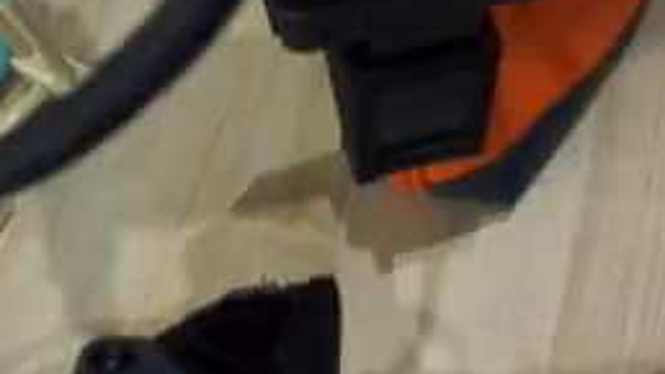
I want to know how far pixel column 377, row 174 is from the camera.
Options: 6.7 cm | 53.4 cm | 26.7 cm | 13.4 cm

26.7 cm

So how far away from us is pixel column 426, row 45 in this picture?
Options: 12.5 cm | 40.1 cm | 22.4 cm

22.4 cm

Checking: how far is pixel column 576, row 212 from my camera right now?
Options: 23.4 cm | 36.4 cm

36.4 cm

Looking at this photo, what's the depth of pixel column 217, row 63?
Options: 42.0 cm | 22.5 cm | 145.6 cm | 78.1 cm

42.0 cm

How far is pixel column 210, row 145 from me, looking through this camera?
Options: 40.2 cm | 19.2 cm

40.2 cm

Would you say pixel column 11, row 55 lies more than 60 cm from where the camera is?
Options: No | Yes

No

